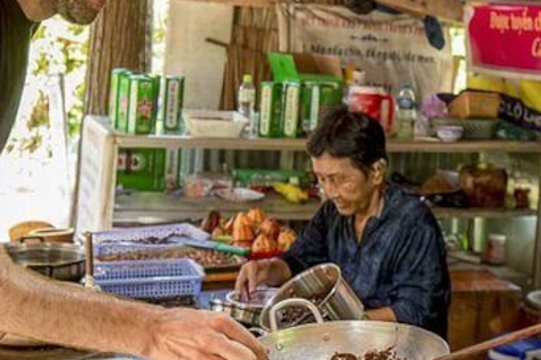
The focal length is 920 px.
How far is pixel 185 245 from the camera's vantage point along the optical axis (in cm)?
434

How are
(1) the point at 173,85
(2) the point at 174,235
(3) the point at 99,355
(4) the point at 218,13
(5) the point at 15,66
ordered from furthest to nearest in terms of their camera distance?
1. (4) the point at 218,13
2. (1) the point at 173,85
3. (2) the point at 174,235
4. (3) the point at 99,355
5. (5) the point at 15,66

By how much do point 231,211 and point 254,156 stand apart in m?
1.08

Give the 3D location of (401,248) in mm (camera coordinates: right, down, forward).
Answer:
(513, 266, 3592)

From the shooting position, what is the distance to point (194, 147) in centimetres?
596

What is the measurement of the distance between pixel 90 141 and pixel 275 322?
4613 millimetres

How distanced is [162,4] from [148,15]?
1.47 feet

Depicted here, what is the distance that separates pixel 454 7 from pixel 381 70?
92 cm

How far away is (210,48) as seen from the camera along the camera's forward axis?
722 centimetres

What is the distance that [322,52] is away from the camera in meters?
7.32

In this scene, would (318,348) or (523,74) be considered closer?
(318,348)

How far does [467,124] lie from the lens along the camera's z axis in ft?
22.2

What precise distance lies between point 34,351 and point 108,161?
2971mm

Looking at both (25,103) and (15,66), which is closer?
(15,66)

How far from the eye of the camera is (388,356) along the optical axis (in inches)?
78.3

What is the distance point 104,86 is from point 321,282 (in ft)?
15.5

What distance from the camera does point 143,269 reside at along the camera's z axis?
3.75 m

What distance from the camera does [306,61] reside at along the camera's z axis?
273 inches

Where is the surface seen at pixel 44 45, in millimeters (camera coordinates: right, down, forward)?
(-1892, -1126, 7634)

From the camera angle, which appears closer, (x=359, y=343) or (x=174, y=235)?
(x=359, y=343)

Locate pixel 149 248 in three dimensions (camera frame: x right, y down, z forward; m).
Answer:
(-0.55, 0.31, 4.24)

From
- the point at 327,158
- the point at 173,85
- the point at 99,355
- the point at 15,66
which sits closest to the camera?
the point at 15,66

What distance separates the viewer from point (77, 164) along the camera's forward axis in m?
7.26
